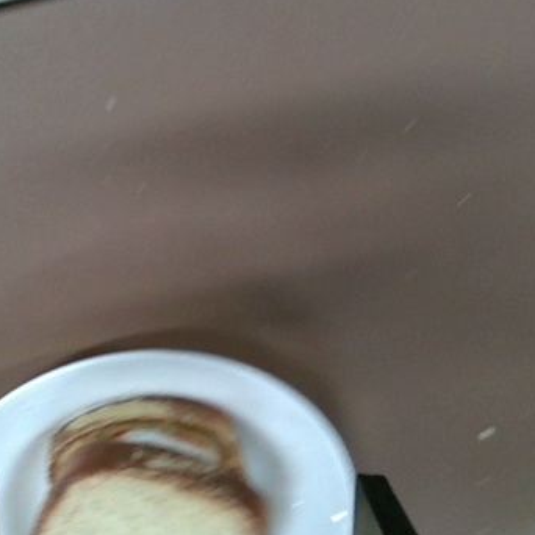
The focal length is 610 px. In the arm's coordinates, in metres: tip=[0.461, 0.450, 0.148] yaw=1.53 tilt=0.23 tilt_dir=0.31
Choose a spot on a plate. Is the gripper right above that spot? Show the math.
Plate: at (296, 438)
Going straight down, the gripper lands at: (171, 285)
Gap right in the image ≈ 0.062 m
Gap up in the image ≈ -0.079 m
Image right, in the arm's axes = (cos(yaw), sin(yaw)) = (cos(1.53), sin(1.53)) = (0.041, 0.999)
Image up, in the arm's axes = (-sin(yaw), cos(yaw)) = (-0.999, 0.041)
Move = gap right × image right + gap up × image up = 0.062 × (0.041, 0.999) + (-0.079) × (-0.999, 0.041) = (0.081, 0.059) m
Goal = tip + move = (0.461, 0.450) + (0.081, 0.059) = (0.542, 0.509) m
Length of the move = √(0.081² + 0.059²) = 0.100 m
Lined up (within 0.02 m)? 0.100 ≥ 0.02, so no
